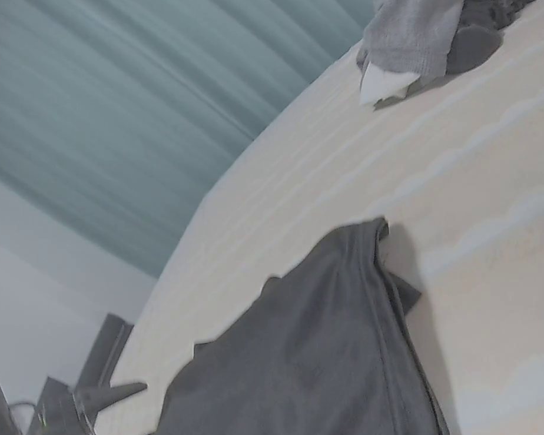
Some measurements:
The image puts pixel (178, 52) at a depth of 155 cm.
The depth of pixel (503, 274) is 10 cm.
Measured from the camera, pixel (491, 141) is 16 cm away.
